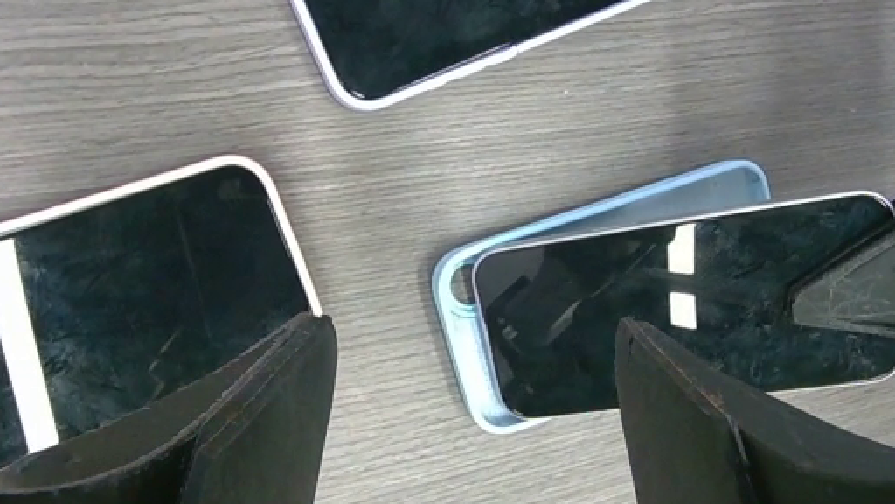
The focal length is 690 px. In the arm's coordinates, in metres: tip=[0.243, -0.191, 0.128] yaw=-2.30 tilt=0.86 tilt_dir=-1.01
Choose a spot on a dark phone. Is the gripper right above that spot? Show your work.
Dark phone: pixel (65, 322)
Going straight down, the gripper lands at: (382, 283)
Error right in the image ≈ -0.103 m
Error up in the image ≈ -0.008 m
Image right, in the arm's axes = (cos(yaw), sin(yaw)) = (cos(-2.30), sin(-2.30)) = (-0.666, -0.746)
Image up, in the arm's axes = (-sin(yaw), cos(yaw)) = (0.746, -0.666)
Move = error right × image right + error up × image up = -0.103 × (-0.666, -0.746) + (-0.008) × (0.746, -0.666) = (0.063, 0.082) m
Target = tip + move = (0.243, -0.191) + (0.063, 0.082) = (0.306, -0.109) m
Distance to move = √(0.063² + 0.082²) = 0.103 m
Lined up (within 0.02 m)? 0.103 ≥ 0.02, so no
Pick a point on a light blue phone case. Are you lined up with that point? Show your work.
Light blue phone case: pixel (726, 186)
Going straight down, the gripper lands at: (382, 283)
Error right in the image ≈ 0.149 m
Error up in the image ≈ 0.038 m
Image right, in the arm's axes = (cos(yaw), sin(yaw)) = (cos(-2.30), sin(-2.30)) = (-0.666, -0.746)
Image up, in the arm's axes = (-sin(yaw), cos(yaw)) = (0.746, -0.666)
Move = error right × image right + error up × image up = 0.149 × (-0.666, -0.746) + 0.038 × (0.746, -0.666) = (-0.071, -0.136) m
Target = tip + move = (0.243, -0.191) + (-0.071, -0.136) = (0.172, -0.327) m
Distance to move = √((-0.071)² + (-0.136)²) = 0.153 m
Lined up (within 0.02 m)? 0.153 ≥ 0.02, so no
